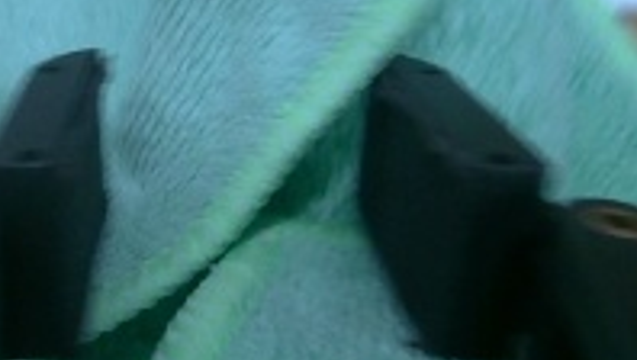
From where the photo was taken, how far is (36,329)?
7.7 cm

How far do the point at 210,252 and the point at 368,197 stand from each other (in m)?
0.024

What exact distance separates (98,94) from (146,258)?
0.025 m

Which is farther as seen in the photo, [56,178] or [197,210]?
[197,210]

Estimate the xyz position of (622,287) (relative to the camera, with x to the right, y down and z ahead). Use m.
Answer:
(0.027, 0.009, 0.069)

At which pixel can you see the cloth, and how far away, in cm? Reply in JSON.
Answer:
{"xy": [281, 56], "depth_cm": 9.9}

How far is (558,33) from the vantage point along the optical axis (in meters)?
0.129

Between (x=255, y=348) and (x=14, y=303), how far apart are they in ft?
0.093

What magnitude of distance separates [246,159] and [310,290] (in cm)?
1.9

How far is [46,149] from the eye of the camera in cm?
7.5

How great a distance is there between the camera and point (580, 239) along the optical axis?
7.6 cm

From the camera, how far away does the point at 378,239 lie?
3.89 inches

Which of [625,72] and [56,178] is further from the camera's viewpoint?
[625,72]

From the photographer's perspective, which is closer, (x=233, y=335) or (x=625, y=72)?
(x=233, y=335)

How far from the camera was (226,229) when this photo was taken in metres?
0.093

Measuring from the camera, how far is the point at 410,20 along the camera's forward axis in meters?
0.100

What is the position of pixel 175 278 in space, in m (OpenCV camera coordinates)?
(-0.019, 0.013, 0.091)

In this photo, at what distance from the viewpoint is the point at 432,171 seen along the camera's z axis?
0.083 m
